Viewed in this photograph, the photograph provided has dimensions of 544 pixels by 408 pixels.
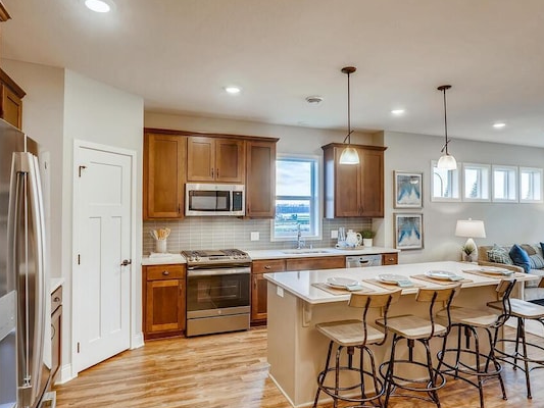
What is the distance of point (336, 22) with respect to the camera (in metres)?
2.40

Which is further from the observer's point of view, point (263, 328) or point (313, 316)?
point (263, 328)

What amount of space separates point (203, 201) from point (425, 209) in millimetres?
3628

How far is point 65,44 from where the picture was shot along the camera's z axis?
2.72 meters

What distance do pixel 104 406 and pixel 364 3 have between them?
3.27m

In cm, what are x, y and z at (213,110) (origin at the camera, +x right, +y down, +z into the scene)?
(-73, -116, 454)

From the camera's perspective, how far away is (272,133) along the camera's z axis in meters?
5.22

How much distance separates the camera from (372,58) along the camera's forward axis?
2.96 m

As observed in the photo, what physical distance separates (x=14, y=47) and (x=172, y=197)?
2089 mm

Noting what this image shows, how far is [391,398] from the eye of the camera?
9.01 feet

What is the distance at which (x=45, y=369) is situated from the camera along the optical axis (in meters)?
1.56

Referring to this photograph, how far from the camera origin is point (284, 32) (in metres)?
2.53

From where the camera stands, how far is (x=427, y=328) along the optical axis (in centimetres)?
254

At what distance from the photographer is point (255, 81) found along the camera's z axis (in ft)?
11.5

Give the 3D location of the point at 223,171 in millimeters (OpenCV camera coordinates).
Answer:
(-623, -408, 4615)

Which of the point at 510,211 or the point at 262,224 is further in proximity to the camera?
the point at 510,211

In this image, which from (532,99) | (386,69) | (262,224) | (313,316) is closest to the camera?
(313,316)

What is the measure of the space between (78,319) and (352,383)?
240 centimetres

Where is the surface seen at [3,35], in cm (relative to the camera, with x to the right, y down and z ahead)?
(-188, -118, 257)

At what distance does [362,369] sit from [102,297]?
2473 millimetres

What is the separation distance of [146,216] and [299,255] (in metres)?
1.95

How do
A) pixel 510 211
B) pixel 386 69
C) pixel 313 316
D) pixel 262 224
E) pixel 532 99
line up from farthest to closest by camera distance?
pixel 510 211 > pixel 262 224 > pixel 532 99 > pixel 386 69 > pixel 313 316
